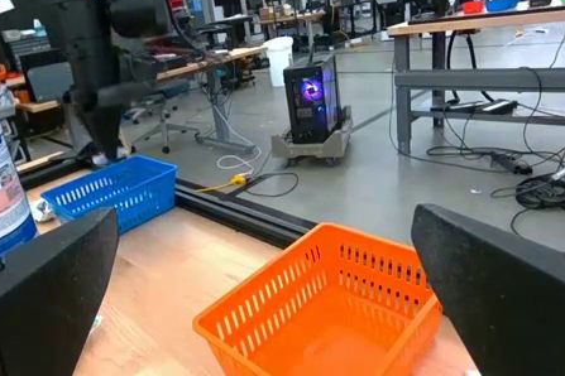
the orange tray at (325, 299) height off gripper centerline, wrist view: Down: 184 mm.
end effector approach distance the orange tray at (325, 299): 184 mm.
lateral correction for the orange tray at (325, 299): Right.
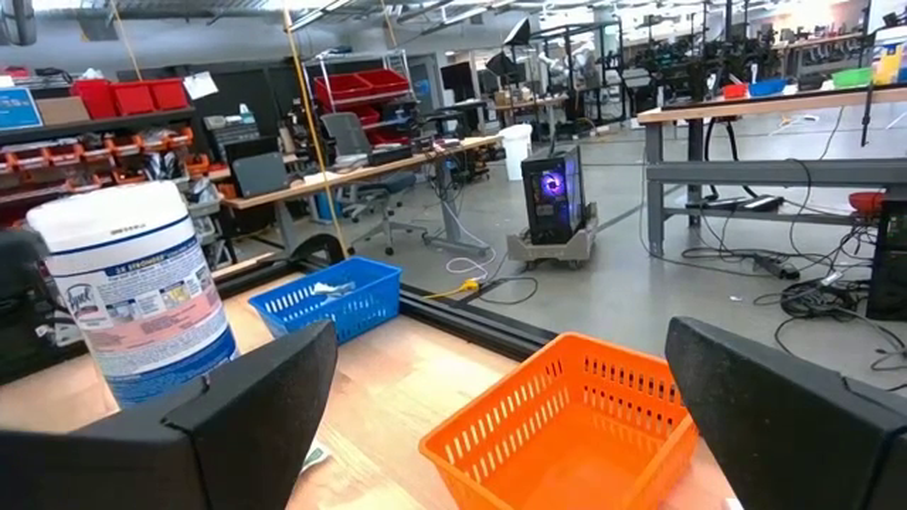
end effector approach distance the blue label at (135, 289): 185 mm.
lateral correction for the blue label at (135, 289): Left.
